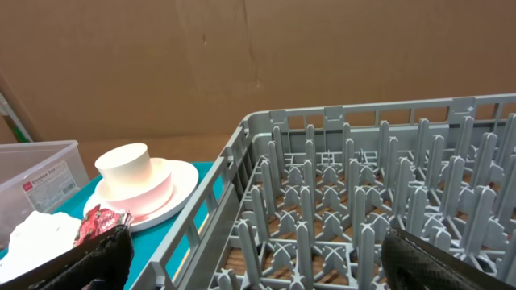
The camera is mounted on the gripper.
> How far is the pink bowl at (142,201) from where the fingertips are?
33.2 cm
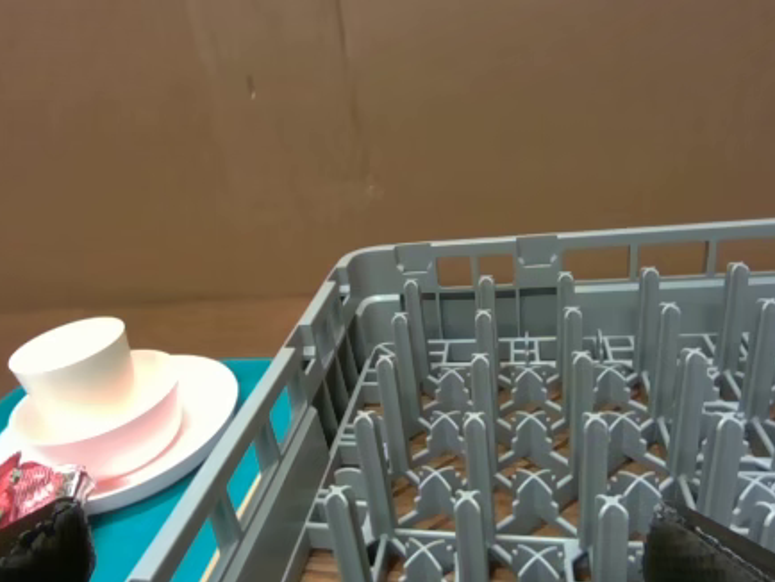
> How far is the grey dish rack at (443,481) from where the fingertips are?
23.0 cm
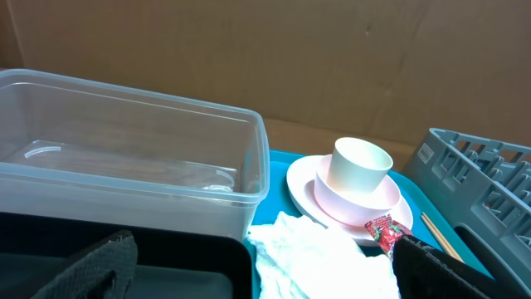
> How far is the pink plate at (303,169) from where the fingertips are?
35.3 cm
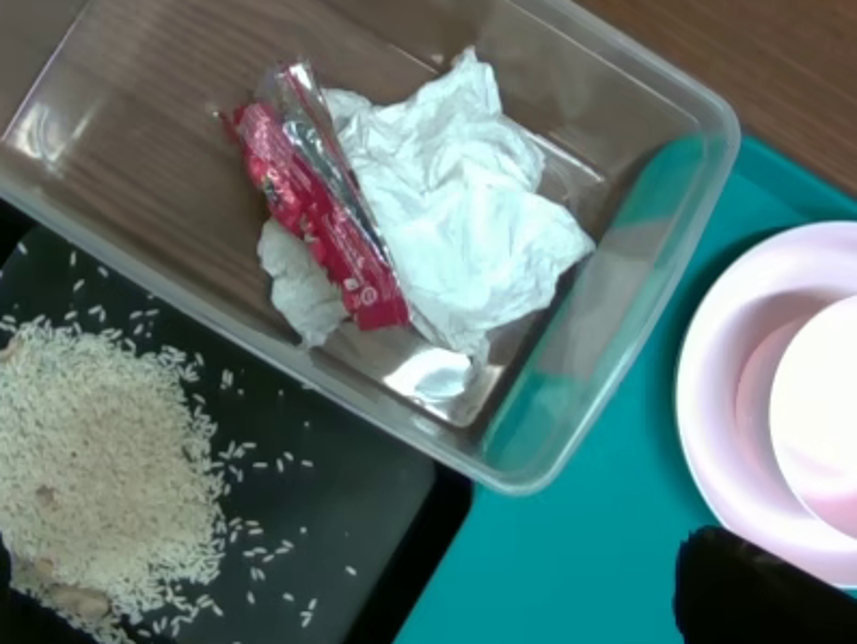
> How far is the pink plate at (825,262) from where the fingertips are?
38.3 cm
